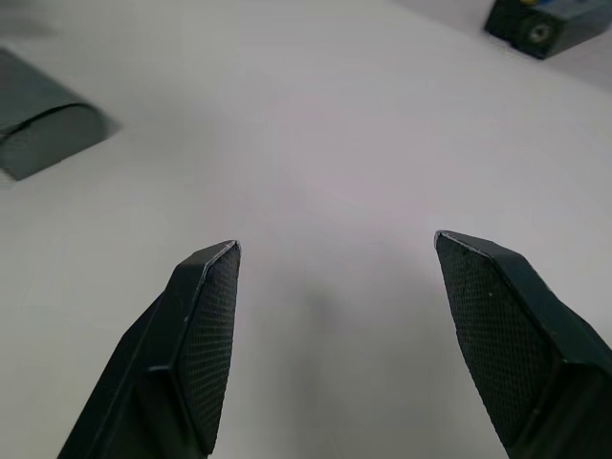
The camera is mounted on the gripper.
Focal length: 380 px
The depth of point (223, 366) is 7.9 centimeters.
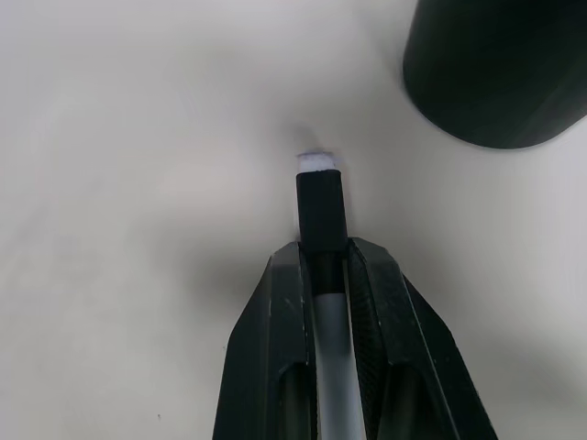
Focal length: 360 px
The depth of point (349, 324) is 9.2 centimeters.
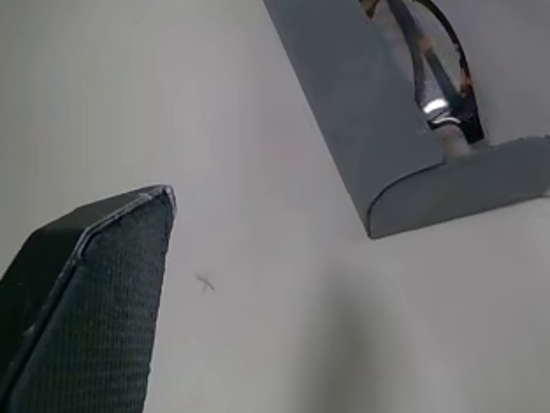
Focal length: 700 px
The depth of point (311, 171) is 20.5 centimeters.
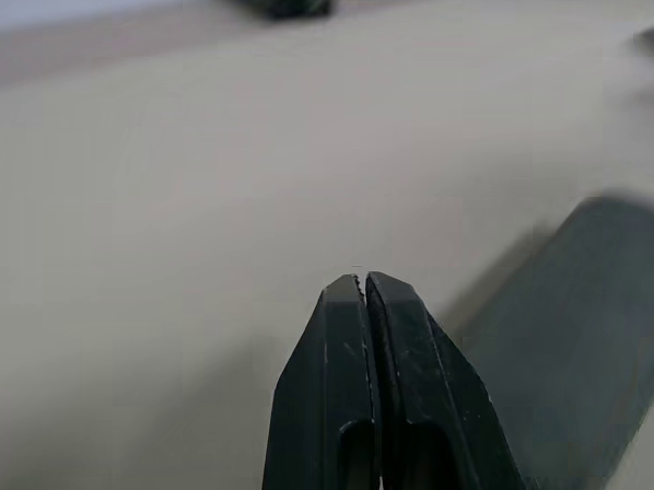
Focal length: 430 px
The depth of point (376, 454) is 6.0 centimeters.
